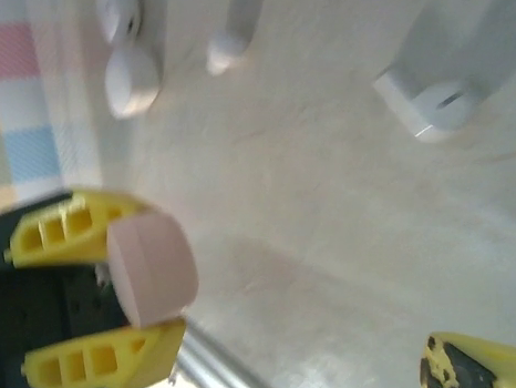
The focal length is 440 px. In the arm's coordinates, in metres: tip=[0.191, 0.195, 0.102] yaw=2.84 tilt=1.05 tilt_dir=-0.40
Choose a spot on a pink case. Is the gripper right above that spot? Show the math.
Pink case: pixel (151, 261)
Where the gripper would land: (465, 245)
Offset right in the image ≈ -0.058 m
Offset up in the image ≈ -0.010 m
Image right, in the arm's axes = (cos(yaw), sin(yaw)) = (cos(2.84), sin(2.84)) = (-0.955, 0.297)
Image up, in the arm's axes = (-sin(yaw), cos(yaw)) = (-0.297, -0.955)
Move = offset right * image right + offset up * image up = -0.058 * (-0.955, 0.297) + (-0.010) * (-0.297, -0.955) = (0.058, -0.008) m
Target = tip + move = (0.191, 0.195) + (0.058, -0.008) = (0.249, 0.187) m
Distance to move = sqrt(0.058^2 + (-0.008)^2) = 0.059 m
Lined up (within 0.02 m)? 0.059 >= 0.02, so no
